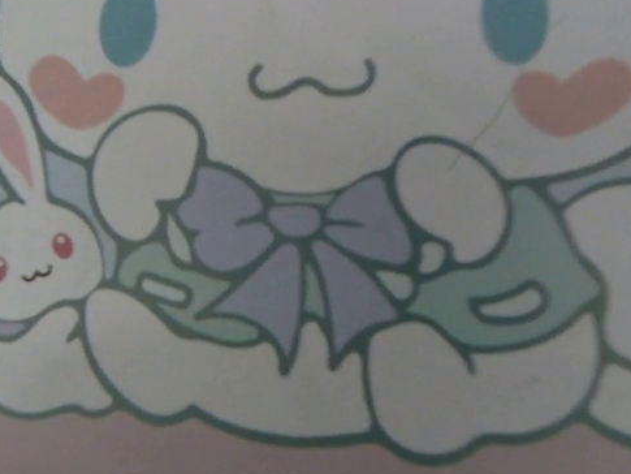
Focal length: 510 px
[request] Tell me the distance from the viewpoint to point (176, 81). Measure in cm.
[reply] Depth: 4.4 cm.
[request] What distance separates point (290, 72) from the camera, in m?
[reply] 0.043 m from the camera.
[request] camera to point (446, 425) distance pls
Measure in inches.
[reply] Somewhere near 1.7 in.
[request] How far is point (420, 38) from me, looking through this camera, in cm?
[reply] It's roughly 4.1 cm from the lens.
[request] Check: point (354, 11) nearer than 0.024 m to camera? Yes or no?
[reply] No.
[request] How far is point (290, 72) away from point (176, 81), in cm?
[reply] About 1.0 cm, straight-line.
